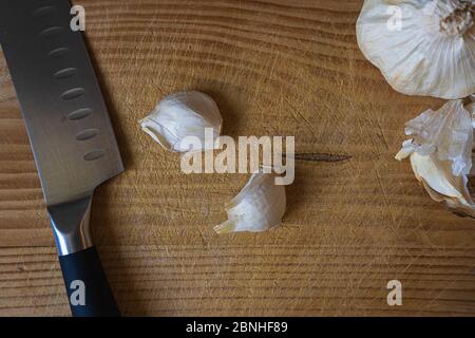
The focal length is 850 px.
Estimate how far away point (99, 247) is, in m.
0.412
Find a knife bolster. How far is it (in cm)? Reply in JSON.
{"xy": [71, 225], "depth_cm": 40.0}
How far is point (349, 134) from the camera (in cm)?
41.5
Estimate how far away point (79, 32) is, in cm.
41.0
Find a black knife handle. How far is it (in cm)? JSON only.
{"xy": [88, 285], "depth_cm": 39.5}
